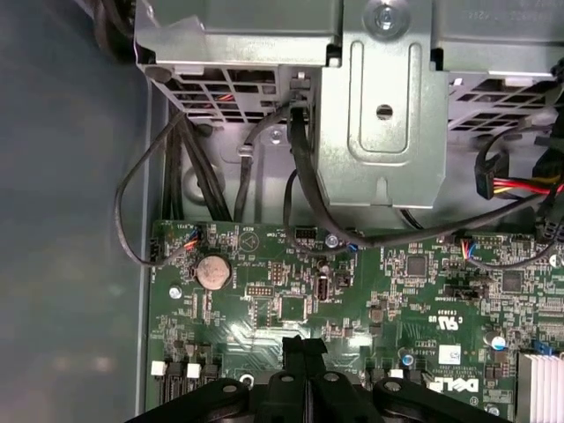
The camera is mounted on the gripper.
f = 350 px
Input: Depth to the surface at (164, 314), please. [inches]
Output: 8.4 inches
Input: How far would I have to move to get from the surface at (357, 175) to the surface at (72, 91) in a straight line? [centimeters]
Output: 11.6 centimeters
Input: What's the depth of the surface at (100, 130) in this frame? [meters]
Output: 0.158 meters
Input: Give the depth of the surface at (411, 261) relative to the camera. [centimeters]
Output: 21.1 centimeters
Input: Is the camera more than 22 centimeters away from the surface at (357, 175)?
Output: no
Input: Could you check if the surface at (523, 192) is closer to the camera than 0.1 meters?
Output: no
